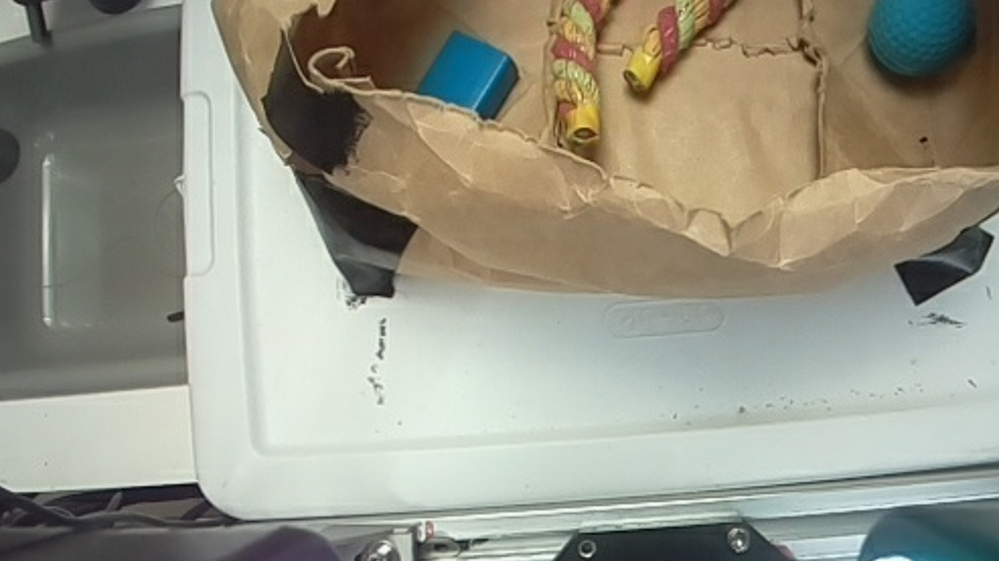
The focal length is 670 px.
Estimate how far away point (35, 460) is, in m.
0.30
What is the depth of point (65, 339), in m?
0.32
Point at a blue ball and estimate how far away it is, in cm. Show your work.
Location: (923, 15)
Opposite edges: (870, 23), (973, 23)
Apparent size = 973 - 870 = 103 px
Actual size: about 4.0 cm
Distance from the camera = focal length * actual size / apparent size = 670 * 4.0 / 103 = 26.0 cm
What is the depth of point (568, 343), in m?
0.28
